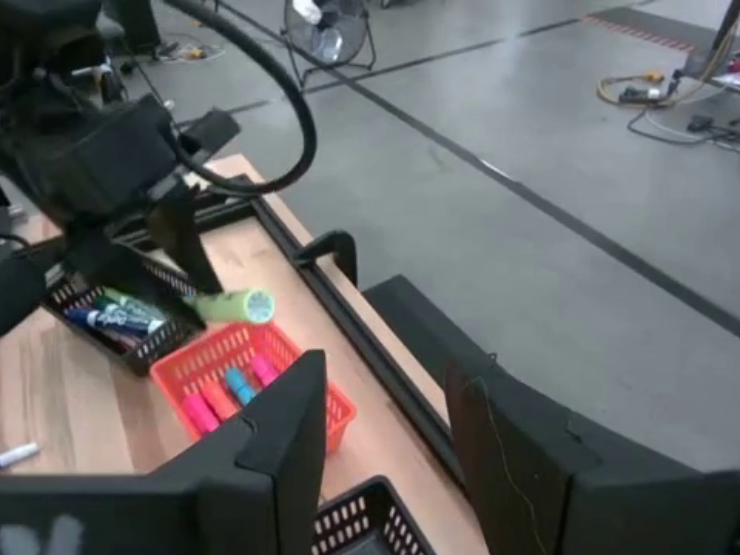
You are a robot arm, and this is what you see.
<question>What's the fingertip-to-target distance if the target is the orange marker near column 215, row 393? Give it in inches. Number only.</question>
<answer>14.8</answer>
<question>How far do the fingertips need to slide left or right to match up with the orange basket near column 224, row 349? Give it in inches.</question>
<answer>left by 4.6</answer>
<question>Quick one: fingertip distance to the black basket near column 364, row 523? Give it in inches. Number only.</question>
<answer>11.8</answer>
<question>How far is the orange basket near column 224, row 349 in front of your fingers, counting only the gripper's forward direction? Give it in inches. Number only.</question>
<answer>12.6</answer>
